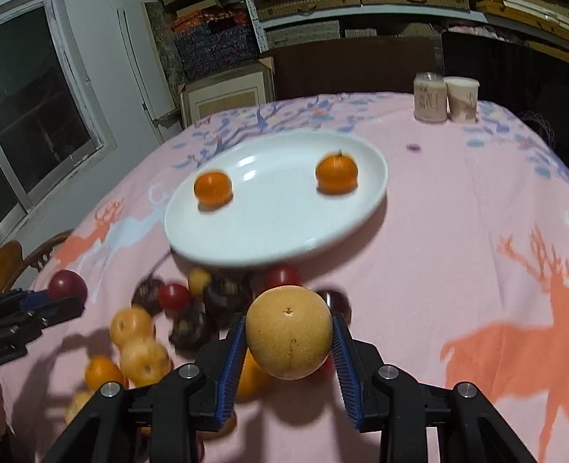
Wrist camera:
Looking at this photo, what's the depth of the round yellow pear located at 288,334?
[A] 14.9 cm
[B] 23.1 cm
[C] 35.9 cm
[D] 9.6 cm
D
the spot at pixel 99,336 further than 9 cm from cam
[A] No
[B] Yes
B
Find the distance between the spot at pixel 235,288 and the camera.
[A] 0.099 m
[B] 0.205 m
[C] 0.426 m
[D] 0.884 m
B
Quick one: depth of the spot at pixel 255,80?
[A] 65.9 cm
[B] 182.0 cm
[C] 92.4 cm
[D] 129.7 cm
D
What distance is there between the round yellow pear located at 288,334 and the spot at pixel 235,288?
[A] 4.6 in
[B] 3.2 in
A
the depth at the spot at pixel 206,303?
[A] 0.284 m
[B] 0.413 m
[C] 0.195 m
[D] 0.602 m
C
